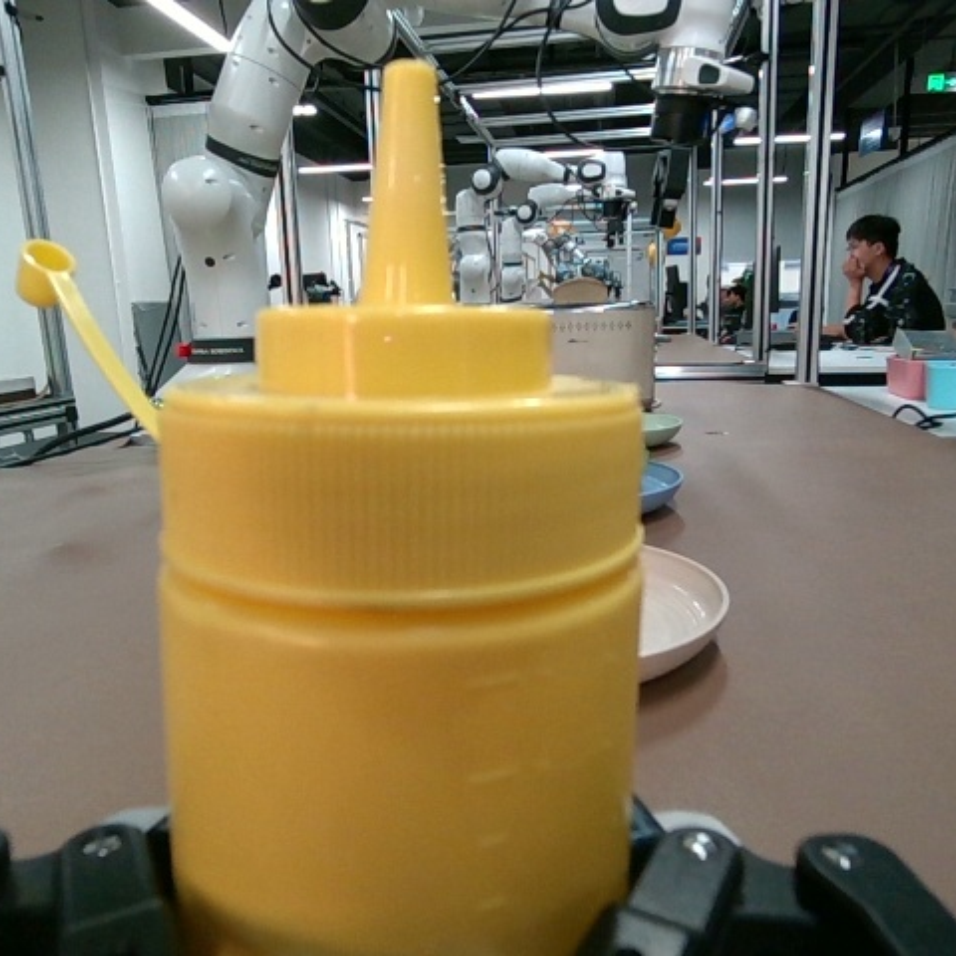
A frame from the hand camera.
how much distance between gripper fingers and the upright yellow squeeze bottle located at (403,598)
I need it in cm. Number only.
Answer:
10.0
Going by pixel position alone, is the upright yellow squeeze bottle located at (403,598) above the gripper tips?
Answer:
yes
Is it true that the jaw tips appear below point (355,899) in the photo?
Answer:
no
